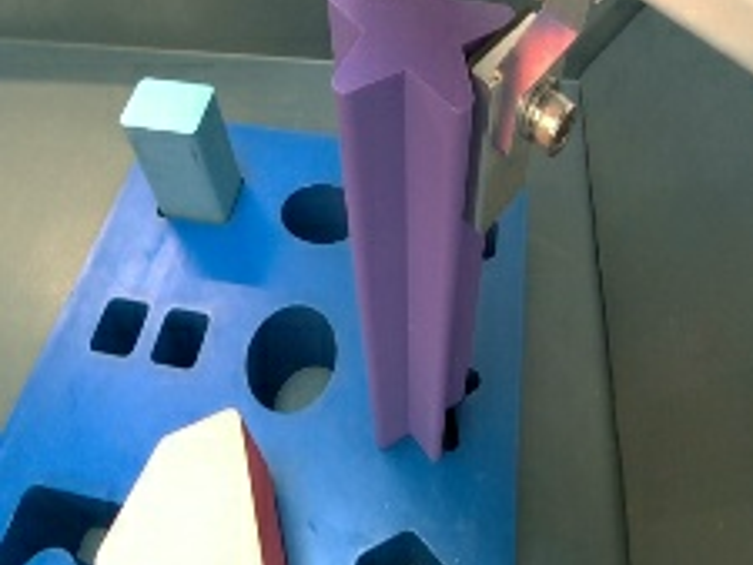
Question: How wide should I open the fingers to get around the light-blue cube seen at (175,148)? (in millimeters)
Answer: Approximately 41 mm.

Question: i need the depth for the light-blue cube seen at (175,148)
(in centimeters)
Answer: Roughly 25.2 cm.

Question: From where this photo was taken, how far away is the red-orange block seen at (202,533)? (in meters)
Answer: Approximately 0.163 m.

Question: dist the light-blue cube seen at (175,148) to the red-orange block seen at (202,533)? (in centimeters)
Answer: Roughly 14.6 cm in a straight line.

